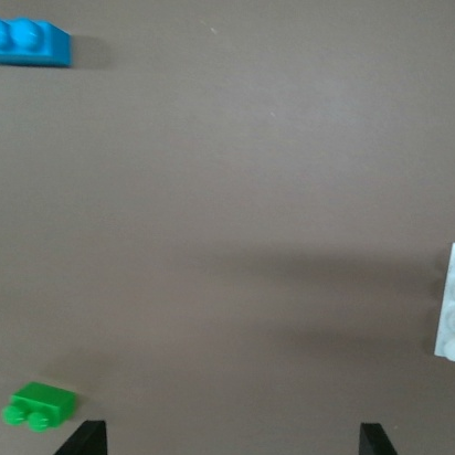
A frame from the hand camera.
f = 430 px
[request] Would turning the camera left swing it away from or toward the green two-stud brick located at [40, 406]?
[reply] Toward.
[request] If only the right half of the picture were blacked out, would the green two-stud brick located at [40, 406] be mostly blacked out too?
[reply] No.
